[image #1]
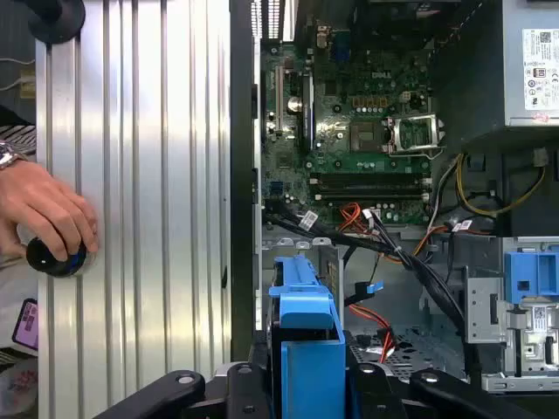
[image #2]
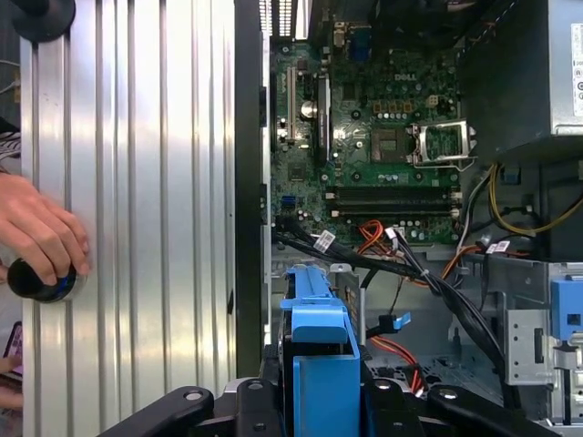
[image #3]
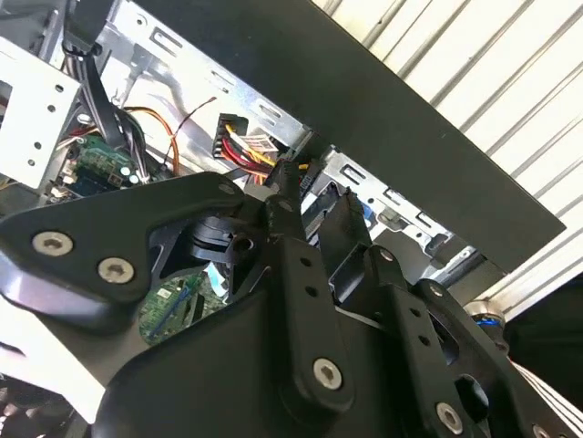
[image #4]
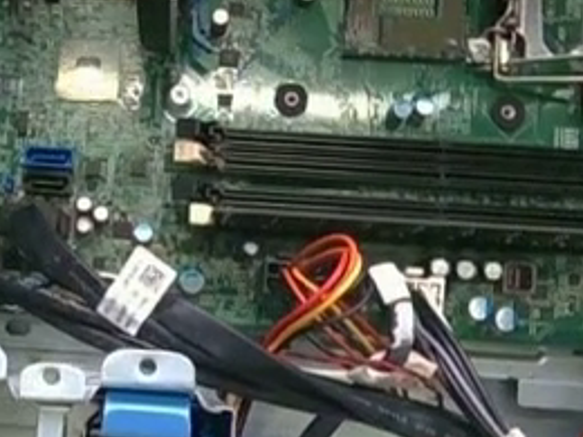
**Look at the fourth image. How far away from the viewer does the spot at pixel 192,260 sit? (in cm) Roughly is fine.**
It's about 31 cm away.

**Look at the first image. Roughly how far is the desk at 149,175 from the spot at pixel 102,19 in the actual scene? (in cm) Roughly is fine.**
Looks like 23 cm.

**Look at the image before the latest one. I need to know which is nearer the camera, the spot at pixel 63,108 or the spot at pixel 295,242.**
The nearer one is the spot at pixel 295,242.

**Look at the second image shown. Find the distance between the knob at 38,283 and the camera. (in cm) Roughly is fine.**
It's 39 cm away.

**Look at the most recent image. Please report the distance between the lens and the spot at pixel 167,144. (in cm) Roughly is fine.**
I'd say 31 cm.

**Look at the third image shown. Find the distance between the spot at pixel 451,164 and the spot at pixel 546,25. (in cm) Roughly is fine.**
They're about 23 cm apart.

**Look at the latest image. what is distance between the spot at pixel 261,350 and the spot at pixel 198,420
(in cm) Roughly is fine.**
I get 7 cm.

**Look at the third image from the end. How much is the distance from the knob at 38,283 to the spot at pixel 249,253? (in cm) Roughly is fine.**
Looks like 27 cm.

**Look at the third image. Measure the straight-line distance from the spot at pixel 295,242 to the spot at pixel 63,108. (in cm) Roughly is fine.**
It's about 12 cm.

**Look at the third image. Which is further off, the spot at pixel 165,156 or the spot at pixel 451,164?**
The spot at pixel 165,156 is the more distant one.

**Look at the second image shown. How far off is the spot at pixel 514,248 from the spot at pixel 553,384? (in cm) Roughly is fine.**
That's roughly 17 cm.

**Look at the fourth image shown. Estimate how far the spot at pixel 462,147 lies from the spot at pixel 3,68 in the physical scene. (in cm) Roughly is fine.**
Approximately 16 cm.

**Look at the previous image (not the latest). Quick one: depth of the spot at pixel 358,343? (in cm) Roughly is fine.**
Around 8 cm.

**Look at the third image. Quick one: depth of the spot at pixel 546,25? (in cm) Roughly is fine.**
Close to 28 cm.

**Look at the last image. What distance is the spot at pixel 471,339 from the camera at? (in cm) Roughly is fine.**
Approximately 32 cm.

